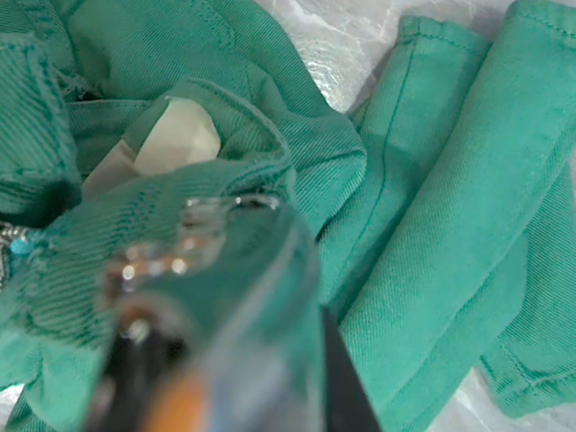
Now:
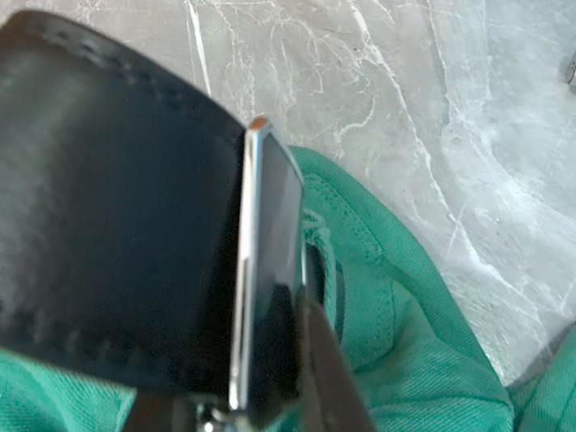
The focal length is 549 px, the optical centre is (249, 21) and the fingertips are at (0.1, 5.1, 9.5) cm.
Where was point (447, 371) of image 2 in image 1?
[304, 140]
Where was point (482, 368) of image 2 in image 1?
[336, 125]
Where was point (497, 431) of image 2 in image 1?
[352, 181]
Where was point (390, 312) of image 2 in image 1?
[247, 95]
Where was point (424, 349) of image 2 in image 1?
[281, 124]
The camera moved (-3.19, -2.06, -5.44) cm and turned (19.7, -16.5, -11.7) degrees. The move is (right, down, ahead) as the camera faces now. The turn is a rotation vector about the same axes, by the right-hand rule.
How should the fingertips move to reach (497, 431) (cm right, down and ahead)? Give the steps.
In image 1: (352, 181)
Lens distortion: small, but non-square pixels can throw off triangulation
Depth by eye ~ 26.3 cm
Right of the camera ~ 12.0 cm
Down from the camera ~ 18.4 cm
Offset = (right, down, depth) - fingertips = (12.0, 18.4, 26.3) - (0.1, 5.1, 9.5) = (11.9, 13.3, 16.8) cm
Between the fingers? no
